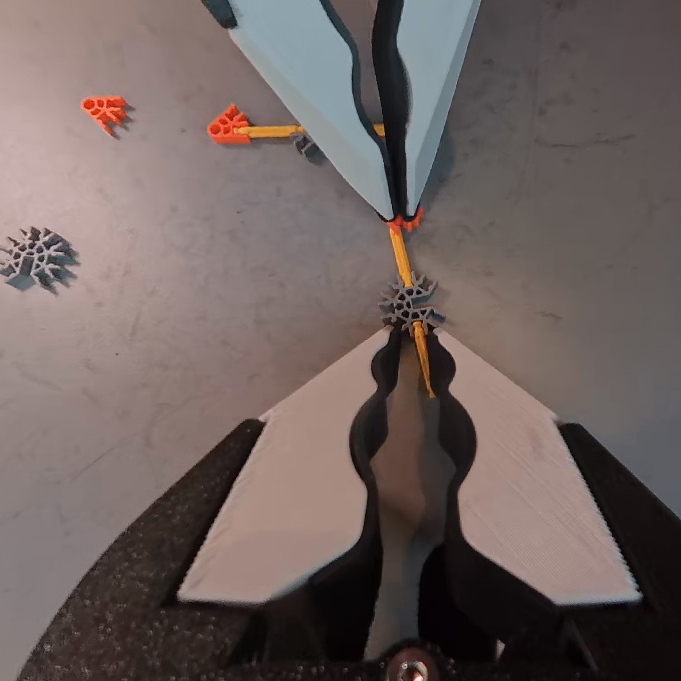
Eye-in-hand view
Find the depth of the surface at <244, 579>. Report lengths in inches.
Measured from the camera, the surface at <244, 579> is 2.6in away.
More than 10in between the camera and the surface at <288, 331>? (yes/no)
No
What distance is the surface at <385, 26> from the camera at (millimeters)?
The surface at <385, 26> sits 119mm from the camera.
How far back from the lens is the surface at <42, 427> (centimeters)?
The camera sees the surface at <42, 427> at a depth of 16.9cm.
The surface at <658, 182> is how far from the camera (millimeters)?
The camera is separated from the surface at <658, 182> by 154mm.
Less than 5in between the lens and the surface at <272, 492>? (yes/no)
Yes
